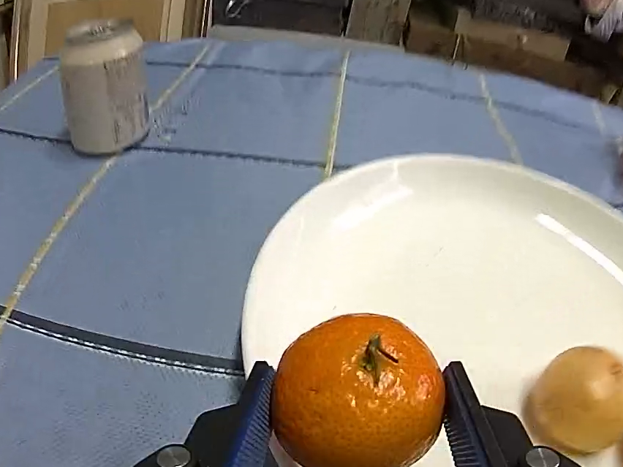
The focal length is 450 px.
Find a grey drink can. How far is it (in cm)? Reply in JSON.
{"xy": [104, 86], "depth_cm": 25.2}
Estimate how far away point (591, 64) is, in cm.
117.5
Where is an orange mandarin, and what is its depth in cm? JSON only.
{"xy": [357, 397], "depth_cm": 10.0}
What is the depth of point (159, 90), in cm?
37.2
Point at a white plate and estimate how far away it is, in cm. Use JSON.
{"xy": [468, 229], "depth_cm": 26.6}
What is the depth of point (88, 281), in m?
0.21
